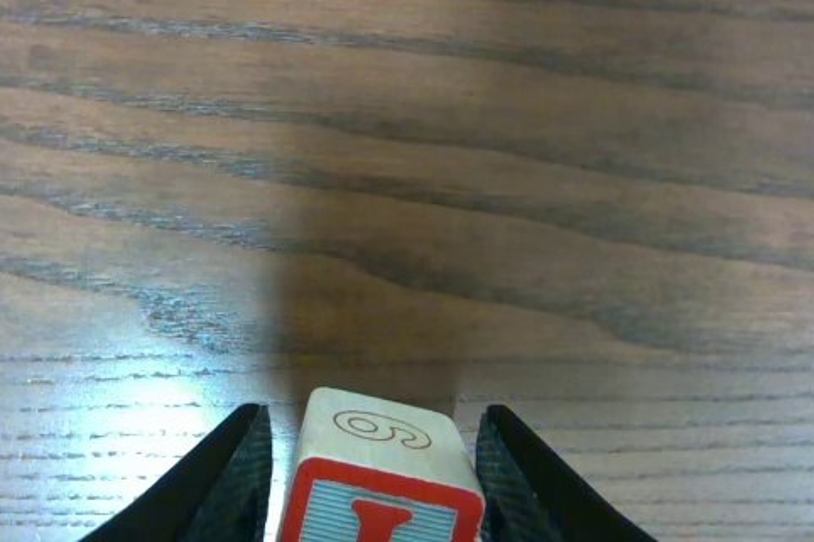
<question>Tell me the sideways distance I'd have to cover to line up with the cube.</question>
<answer>right 0.3 cm</answer>
